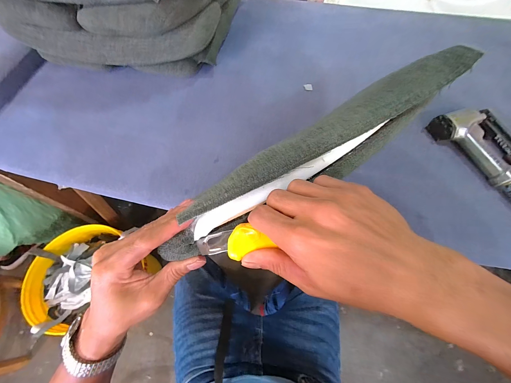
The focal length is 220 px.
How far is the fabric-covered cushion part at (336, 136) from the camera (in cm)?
23.6
